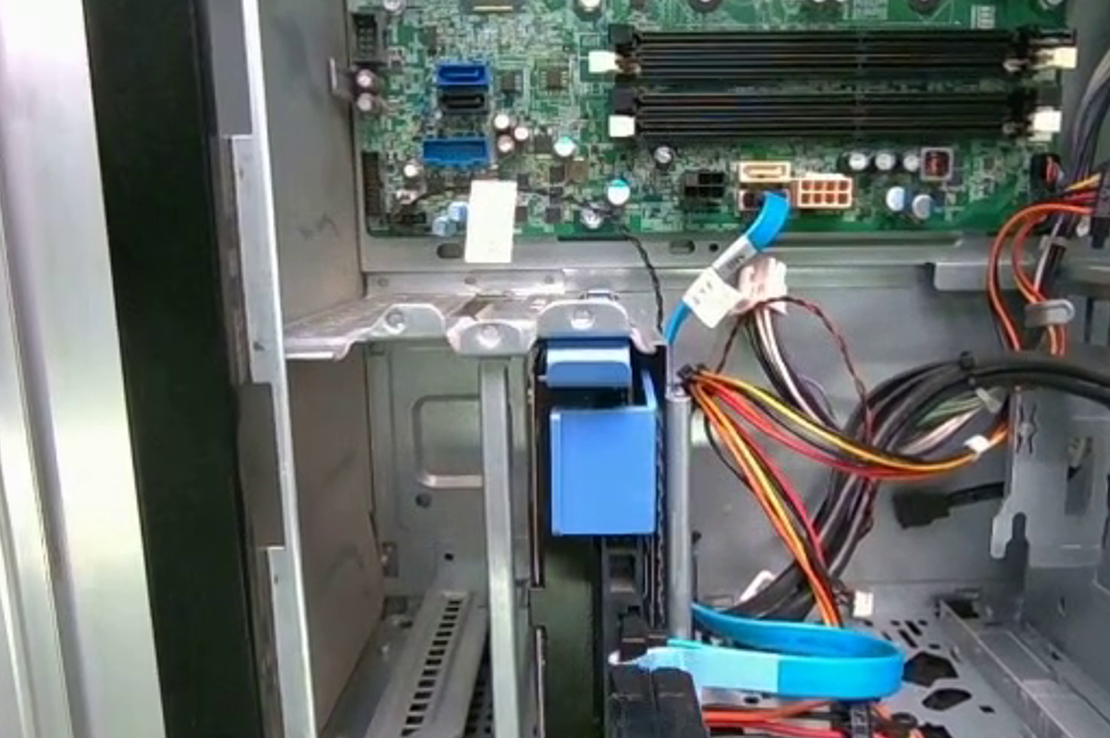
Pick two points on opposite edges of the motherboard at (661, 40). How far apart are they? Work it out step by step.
Actual span ≈ 23.4 cm
Edge pixels: (355, 40), (1067, 40)
Span in the image = 1067 - 355 = 712 px
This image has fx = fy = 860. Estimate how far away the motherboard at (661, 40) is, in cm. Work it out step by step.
Distance = focal length × actual span / span in the image = 860 × 23.4 / 712 = 28.3 cm
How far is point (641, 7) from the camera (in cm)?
28.9
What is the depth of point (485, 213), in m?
0.242
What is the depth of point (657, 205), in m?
0.300
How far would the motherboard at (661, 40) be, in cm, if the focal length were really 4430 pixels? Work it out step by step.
Distance = focal length × actual span / span in the image = 4430 × 23.4 / 712 = 145.6 cm
